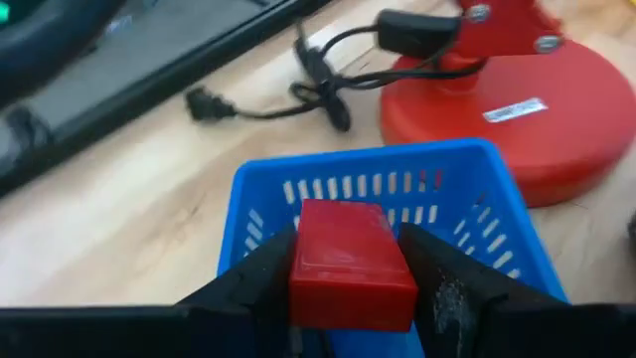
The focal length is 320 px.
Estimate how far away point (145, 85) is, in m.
0.28
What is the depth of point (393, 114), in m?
0.20
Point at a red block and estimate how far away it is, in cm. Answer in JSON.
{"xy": [352, 283], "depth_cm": 7.9}
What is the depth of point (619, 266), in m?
0.15
